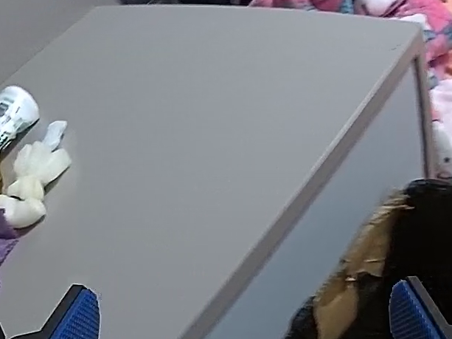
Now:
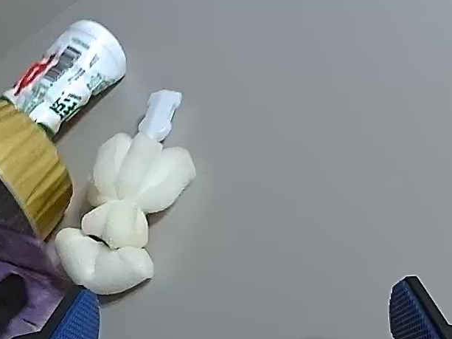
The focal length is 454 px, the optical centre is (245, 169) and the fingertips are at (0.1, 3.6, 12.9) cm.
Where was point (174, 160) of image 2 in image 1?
[56, 155]
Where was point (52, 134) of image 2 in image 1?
out of view
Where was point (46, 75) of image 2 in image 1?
out of view
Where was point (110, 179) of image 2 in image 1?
[21, 167]
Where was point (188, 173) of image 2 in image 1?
[66, 160]
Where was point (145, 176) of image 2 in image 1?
[39, 163]
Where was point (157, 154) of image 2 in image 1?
[47, 153]
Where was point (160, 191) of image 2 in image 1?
[48, 170]
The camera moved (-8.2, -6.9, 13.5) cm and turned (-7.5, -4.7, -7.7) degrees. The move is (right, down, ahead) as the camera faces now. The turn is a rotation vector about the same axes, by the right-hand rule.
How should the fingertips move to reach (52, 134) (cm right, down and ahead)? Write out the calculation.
Match in image 1: out of view, so can't triangulate
Depth ≈ 24.8 cm
Right of the camera ≈ -11.3 cm
Down from the camera ≈ -2.1 cm
Offset = (right, down, depth) - fingertips = (-11.3, -2.1, 24.8) - (0.1, 3.6, 12.9) = (-11.4, -5.7, 11.9) cm
Between the fingers? no
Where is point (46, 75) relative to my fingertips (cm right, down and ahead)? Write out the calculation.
Match in image 1: out of view, so can't triangulate
Depth ≈ 25.3 cm
Right of the camera ≈ -12.1 cm
Down from the camera ≈ -5.7 cm
Offset = (right, down, depth) - fingertips = (-12.1, -5.7, 25.3) - (0.1, 3.6, 12.9) = (-12.2, -9.3, 12.4) cm
Between the fingers? no
